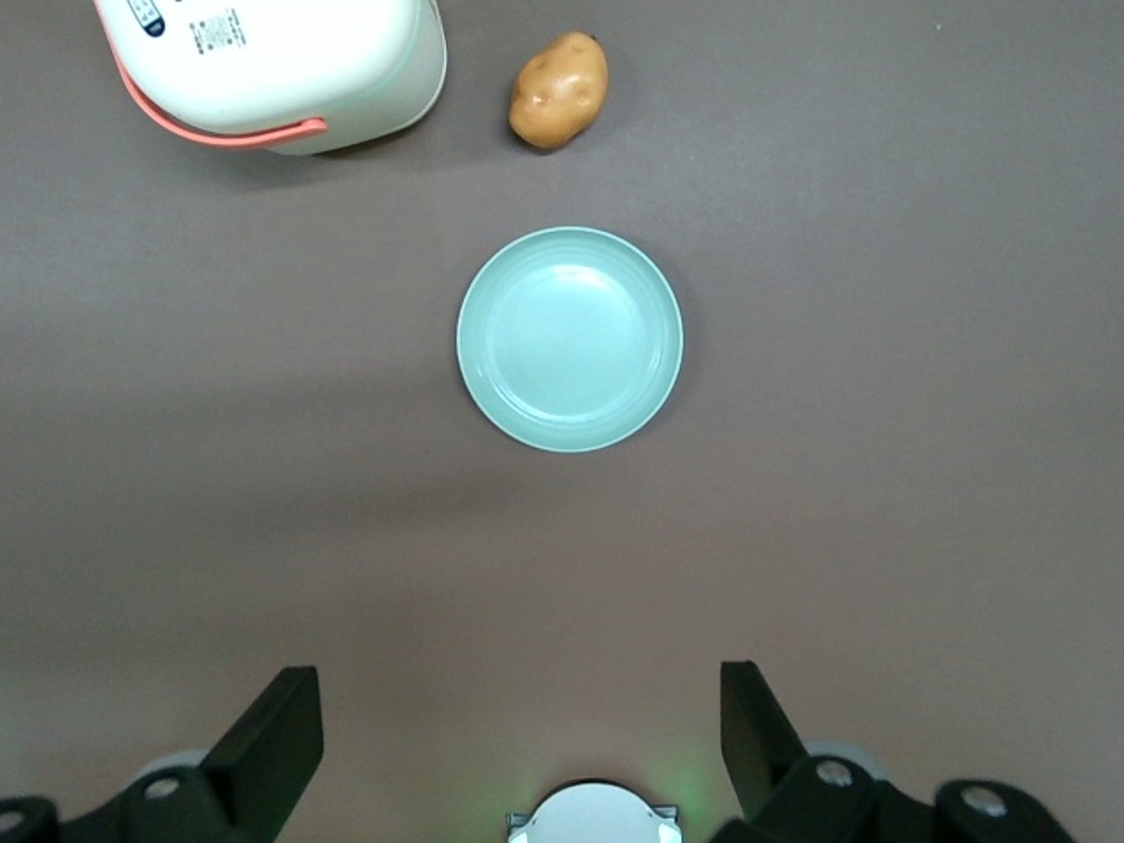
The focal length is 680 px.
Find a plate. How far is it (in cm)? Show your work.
Pixel: (569, 339)
Edge pixels: (457, 339), (684, 339)
Apparent size = 684 - 457 = 227 px
Actual size ≈ 20.3 cm
Distance = focal length * actual size / apparent size = 680 * 20.3 / 227 = 60.8 cm
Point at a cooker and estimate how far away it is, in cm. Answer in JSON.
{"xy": [278, 65], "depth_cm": 40.6}
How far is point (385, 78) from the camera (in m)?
0.433
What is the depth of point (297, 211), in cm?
59.8
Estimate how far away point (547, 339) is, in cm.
61.8
